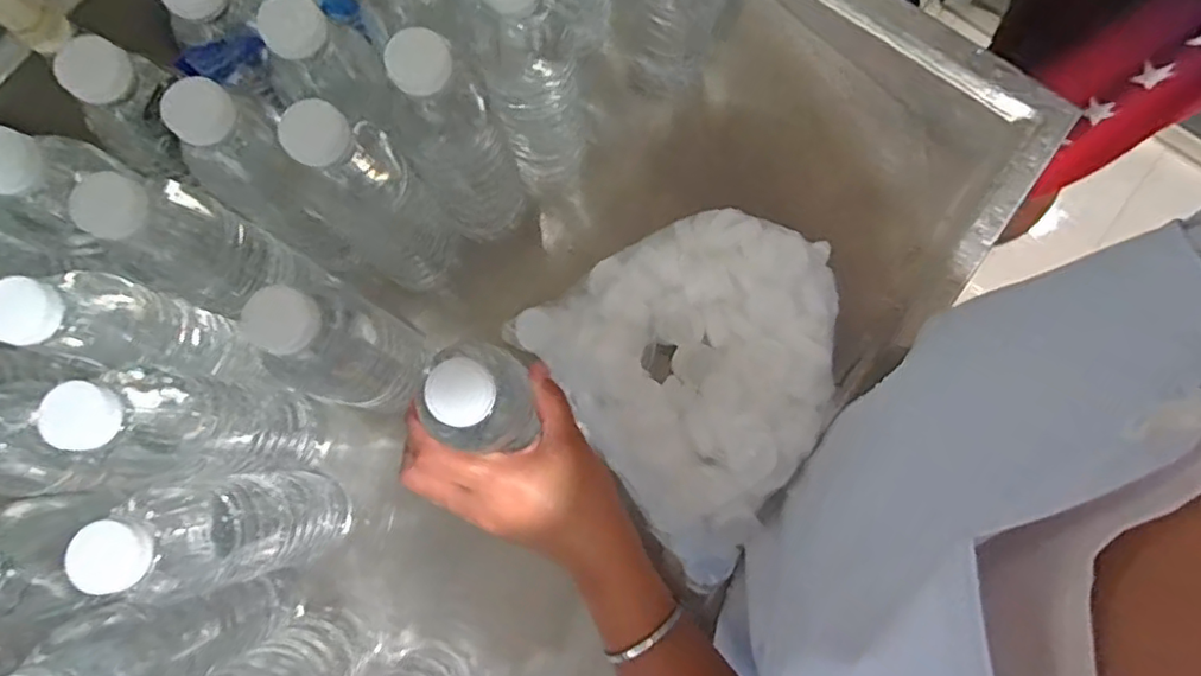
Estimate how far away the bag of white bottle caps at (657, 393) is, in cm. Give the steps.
Edges: (520, 312), (722, 583)
Physical size: about 23.5 cm
Apparent size = sqrt((722 - 520)^2 + (583 - 312)^2) = 338 px
Focal length: about 680 px
Depth = focal length * physical size / apparent size = 680 * 23.5 / 338 = 47.3 cm
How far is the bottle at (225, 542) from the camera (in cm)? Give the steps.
Edges: (62, 562), (352, 508)
Physical size: about 17.0 cm
Apparent size = sqrt((352 - 62)^2 + (562 - 508)^2) = 295 px
Depth = focal length * physical size / apparent size = 680 * 17.0 / 295 = 39.2 cm
